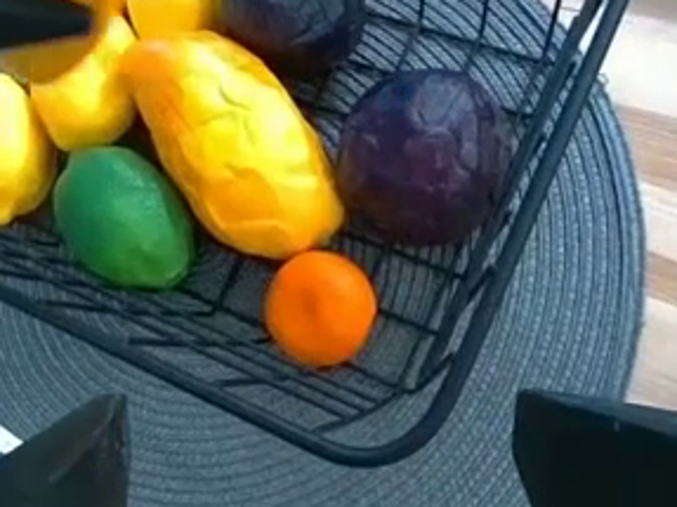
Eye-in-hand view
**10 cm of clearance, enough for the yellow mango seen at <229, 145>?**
Yes

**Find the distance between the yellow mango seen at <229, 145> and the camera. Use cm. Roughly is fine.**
29 cm

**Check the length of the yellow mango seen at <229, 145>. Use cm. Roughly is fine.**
10 cm

